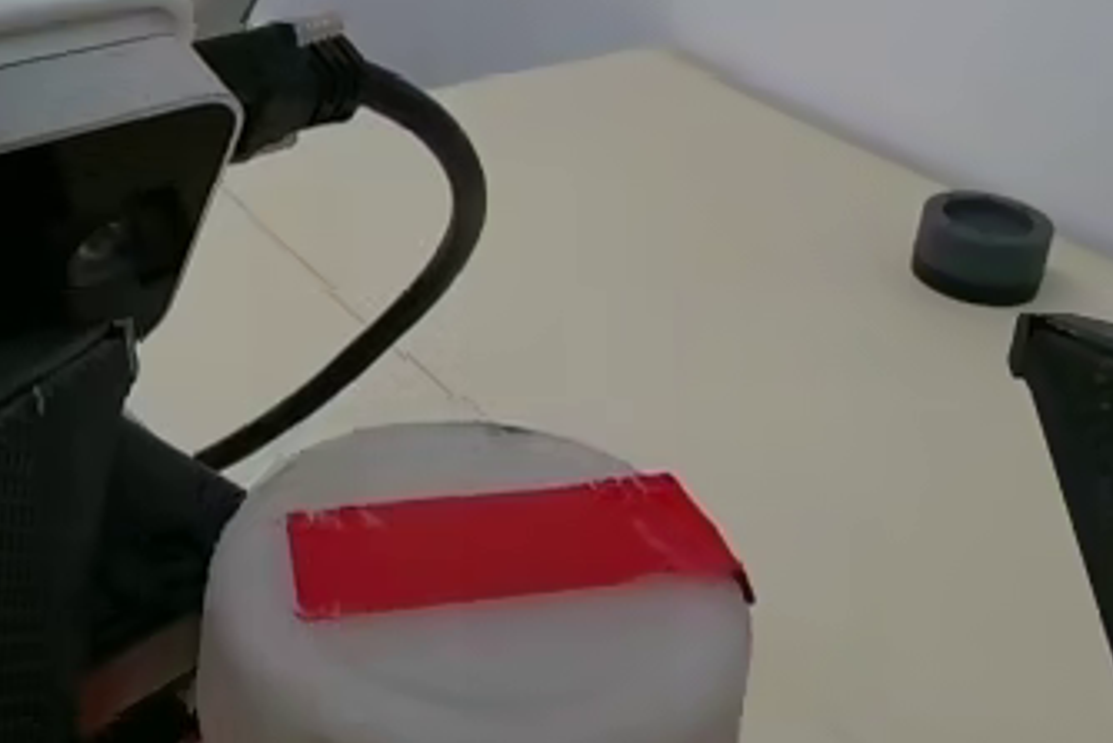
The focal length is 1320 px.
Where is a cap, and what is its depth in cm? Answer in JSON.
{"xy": [481, 684], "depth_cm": 8.2}
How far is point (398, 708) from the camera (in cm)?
8.1
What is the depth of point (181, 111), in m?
0.12
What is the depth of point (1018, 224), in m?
0.66
